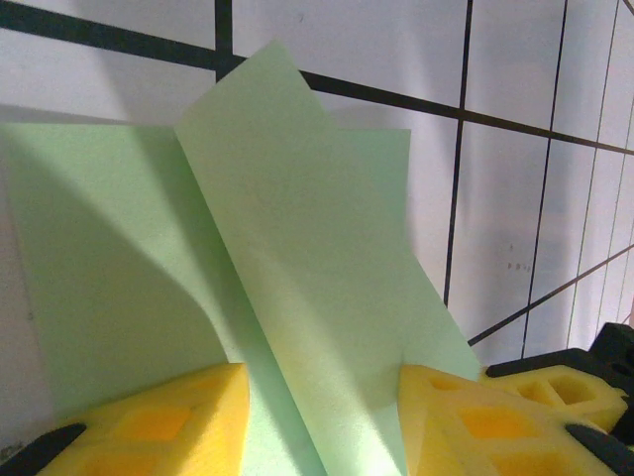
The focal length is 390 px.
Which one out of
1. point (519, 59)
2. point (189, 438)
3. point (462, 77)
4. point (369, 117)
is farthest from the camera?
point (519, 59)

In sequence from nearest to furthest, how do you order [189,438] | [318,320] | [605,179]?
[189,438] → [318,320] → [605,179]

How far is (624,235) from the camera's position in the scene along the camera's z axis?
40.2cm

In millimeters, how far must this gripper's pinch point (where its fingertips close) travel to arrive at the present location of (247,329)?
22

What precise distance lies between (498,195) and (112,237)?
0.540ft

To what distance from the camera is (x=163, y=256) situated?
0.079 m

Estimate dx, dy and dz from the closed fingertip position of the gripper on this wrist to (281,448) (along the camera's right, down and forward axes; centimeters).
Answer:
(-1.1, 2.4, 1.6)

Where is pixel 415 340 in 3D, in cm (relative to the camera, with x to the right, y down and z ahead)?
(2.3, 2.3, 8.9)

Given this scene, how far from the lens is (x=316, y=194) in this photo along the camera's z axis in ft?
0.262

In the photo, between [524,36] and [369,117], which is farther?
[524,36]

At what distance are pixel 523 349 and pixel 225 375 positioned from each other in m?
0.216

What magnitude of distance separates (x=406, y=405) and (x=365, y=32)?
0.096 meters

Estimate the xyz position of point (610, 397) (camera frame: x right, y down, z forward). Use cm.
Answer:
(9.2, 4.9, 12.1)

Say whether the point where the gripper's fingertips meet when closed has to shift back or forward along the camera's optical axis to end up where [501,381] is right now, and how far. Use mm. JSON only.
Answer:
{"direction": "forward", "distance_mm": 38}

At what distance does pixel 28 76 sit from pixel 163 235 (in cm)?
3.3

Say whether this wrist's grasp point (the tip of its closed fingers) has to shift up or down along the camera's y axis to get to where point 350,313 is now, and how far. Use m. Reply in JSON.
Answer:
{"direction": "up", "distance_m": 0.018}

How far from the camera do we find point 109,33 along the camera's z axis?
6.6 cm

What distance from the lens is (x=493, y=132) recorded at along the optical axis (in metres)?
0.167

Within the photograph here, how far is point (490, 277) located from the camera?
18.8 centimetres

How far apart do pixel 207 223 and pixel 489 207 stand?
0.137 metres

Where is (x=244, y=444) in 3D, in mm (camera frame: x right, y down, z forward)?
(-17, 48, 92)

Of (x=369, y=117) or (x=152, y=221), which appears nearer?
(x=152, y=221)

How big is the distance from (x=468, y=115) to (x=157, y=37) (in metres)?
0.119

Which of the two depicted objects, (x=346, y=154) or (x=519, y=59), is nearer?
(x=346, y=154)

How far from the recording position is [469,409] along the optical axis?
0.071m

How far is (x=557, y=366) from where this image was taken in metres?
0.134

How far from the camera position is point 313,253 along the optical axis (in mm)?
81
